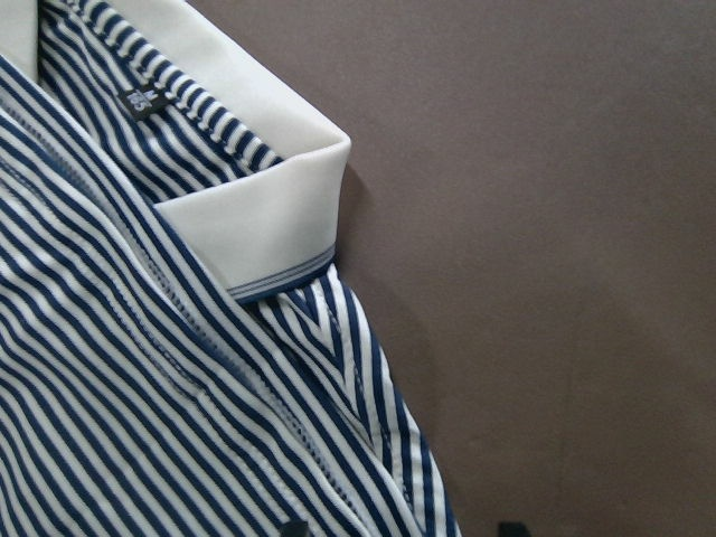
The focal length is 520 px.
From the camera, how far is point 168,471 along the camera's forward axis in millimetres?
170

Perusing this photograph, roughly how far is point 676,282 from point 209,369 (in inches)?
5.83

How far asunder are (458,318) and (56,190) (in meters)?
0.15

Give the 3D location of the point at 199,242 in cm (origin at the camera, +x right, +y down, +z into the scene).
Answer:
(-5.3, -0.8, 17.3)

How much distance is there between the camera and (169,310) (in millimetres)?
171

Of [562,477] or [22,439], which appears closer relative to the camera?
[562,477]

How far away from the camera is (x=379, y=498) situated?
6.18 inches

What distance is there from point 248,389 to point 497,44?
0.465 feet

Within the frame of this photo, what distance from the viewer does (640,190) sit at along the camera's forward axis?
16.1cm

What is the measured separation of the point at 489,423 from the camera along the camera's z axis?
0.526 feet

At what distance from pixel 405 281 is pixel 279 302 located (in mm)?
42

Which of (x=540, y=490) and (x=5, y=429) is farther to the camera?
(x=5, y=429)

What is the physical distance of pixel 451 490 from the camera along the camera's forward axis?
16.0cm

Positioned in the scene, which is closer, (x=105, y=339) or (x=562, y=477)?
(x=562, y=477)

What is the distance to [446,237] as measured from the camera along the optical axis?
17.0cm

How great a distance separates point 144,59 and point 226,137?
48 millimetres

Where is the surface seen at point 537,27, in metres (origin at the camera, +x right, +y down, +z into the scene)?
(0.060, -0.080, 0.173)

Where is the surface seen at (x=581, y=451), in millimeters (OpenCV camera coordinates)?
(66, 55, 155)

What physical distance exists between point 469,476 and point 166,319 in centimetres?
10.9

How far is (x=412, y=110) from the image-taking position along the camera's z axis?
177 mm

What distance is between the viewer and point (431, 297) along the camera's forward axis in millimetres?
168
